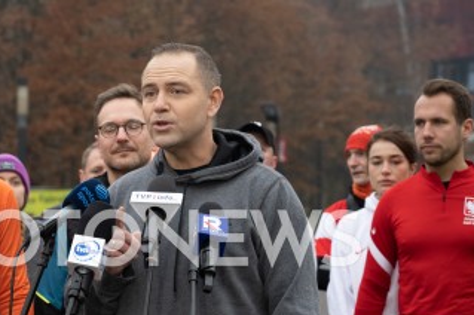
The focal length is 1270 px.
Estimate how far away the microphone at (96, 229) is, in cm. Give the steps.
Edge pixels: (112, 206), (94, 279)
Actual span across the view ≈ 25.5 cm
Span in the image = √((112 − 94)² + (279 − 206)²) = 75 px
Depth = focal length × actual span ÷ span in the image = 1270 × 25.5 ÷ 75 = 431.8 cm
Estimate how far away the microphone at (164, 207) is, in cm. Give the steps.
Edge pixels: (140, 188), (157, 266)
Actual span across the view ≈ 28.4 cm
Span in the image = √((157 − 140)² + (266 − 188)²) = 80 px
Depth = focal length × actual span ÷ span in the image = 1270 × 28.4 ÷ 80 = 450.9 cm
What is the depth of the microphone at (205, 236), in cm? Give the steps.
Edge pixels: (210, 202), (210, 292)
Actual span across the view ≈ 31.1 cm
Span in the image = 292 − 202 = 90 px
Depth = focal length × actual span ÷ span in the image = 1270 × 31.1 ÷ 90 = 438.9 cm
